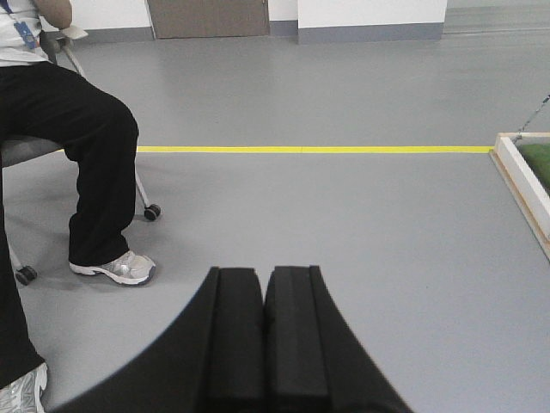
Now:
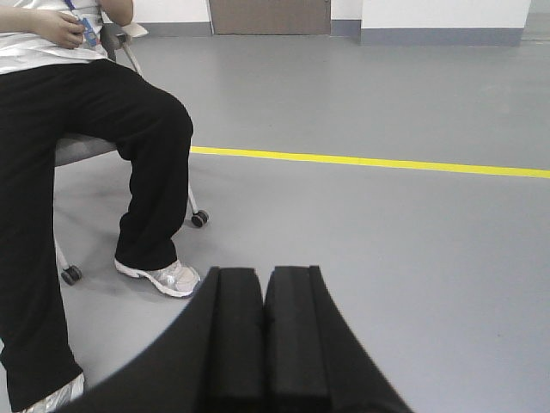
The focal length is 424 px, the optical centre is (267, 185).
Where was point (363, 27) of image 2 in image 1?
[300, 26]
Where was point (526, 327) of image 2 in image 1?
[448, 279]
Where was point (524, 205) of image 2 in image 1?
[445, 177]
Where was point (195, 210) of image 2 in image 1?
[147, 204]
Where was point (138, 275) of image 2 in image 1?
[94, 272]
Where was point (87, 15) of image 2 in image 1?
[25, 19]
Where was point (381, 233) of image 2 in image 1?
[323, 212]
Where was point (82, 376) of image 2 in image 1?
[44, 365]
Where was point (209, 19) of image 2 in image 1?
[150, 24]
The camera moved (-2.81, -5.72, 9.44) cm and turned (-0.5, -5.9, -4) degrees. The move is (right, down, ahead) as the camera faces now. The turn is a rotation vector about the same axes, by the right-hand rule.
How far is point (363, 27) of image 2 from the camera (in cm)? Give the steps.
Same point in image 1: (300, 26)
Lens distortion: small
With the camera's turn undone = (300, 26) rotated by (0.5, 5.9, 4) degrees = (356, 24)
Parallax in x = 356 - 363 = -7 px, too small to triangulate
Estimated depth ≈ 286.2 cm
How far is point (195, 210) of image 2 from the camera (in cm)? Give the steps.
Same point in image 1: (147, 204)
Lens distortion: small
With the camera's turn undone = (147, 204) rotated by (0.5, 5.9, 4) degrees = (192, 193)
Parallax in y = 193 - 210 = -17 px
Pixels from centre = 193 - 185 = 8 px
Depth = (focal length · move down - pixels from centre · move ahead) / parallax = (424 · (-5.72) - 8 · 9.44) / (-17) = (-2425.28 - 75.52) / (-17) = -2500.8 / (-17) = 147.1 cm
